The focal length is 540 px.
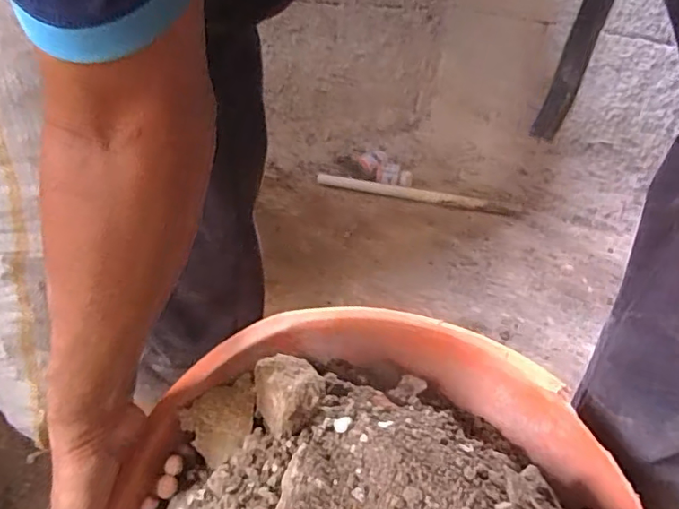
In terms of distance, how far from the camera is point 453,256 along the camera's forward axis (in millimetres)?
1068

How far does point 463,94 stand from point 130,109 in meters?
1.298

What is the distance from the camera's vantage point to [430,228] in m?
1.161

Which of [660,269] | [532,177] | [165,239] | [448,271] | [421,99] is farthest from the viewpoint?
[421,99]

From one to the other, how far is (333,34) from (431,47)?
0.975 feet

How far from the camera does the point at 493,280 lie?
3.332 ft

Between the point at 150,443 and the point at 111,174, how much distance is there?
0.861 feet

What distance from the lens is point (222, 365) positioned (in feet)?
1.661

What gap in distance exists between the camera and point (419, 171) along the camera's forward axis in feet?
4.851

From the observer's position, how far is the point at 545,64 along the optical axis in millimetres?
1324

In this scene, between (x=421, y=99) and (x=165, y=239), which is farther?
(x=421, y=99)

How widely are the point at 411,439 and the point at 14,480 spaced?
41.4cm

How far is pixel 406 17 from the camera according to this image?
1.341 m

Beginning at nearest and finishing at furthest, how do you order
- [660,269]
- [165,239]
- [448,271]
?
[165,239]
[660,269]
[448,271]

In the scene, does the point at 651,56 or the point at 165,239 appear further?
the point at 651,56

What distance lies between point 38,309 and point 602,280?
0.929 meters

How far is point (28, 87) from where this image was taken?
1.564ft

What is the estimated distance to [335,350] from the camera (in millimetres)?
558

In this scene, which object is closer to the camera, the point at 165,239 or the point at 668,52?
the point at 165,239

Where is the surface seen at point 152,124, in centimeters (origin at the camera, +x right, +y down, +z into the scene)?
(-10.0, -7.0, 28.9)

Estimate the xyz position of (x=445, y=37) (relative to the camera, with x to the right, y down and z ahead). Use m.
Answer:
(0.284, -0.583, 1.454)

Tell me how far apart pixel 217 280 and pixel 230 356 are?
84 millimetres

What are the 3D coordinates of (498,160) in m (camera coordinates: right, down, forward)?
(0.404, -0.238, 1.380)
